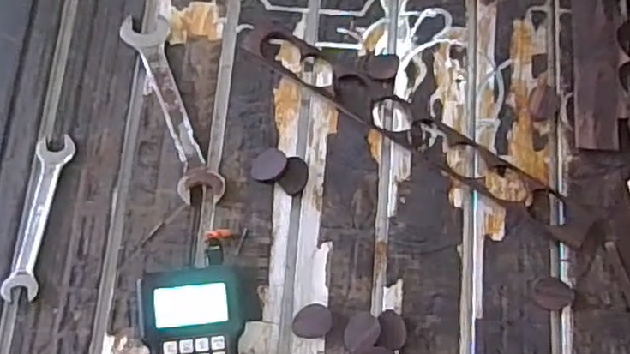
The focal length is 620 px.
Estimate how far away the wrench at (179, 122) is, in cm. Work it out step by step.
Edges: (124, 20), (191, 202)
Actual size across the line of sight ≈ 22.8 cm
Size in the image = sqrt((191 - 124)^2 + (202 - 20)^2) = 194 px
Depth = focal length * actual size / size in the image = 620 * 22.8 / 194 = 72.9 cm
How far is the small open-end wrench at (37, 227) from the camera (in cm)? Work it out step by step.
Edges: (67, 134), (26, 298)
Actual size across the line of sight ≈ 18.9 cm
Size in the image = sqrt((67 - 26)^2 + (298 - 134)^2) = 169 px
Depth = focal length * actual size / size in the image = 620 * 18.9 / 169 = 69.3 cm
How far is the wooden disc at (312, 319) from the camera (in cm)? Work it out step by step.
Edges: (292, 320), (332, 320)
Actual size across the line of sight ≈ 4.4 cm
Size in the image = 332 - 292 = 40 px
Depth = focal length * actual size / size in the image = 620 * 4.4 / 40 = 68.2 cm
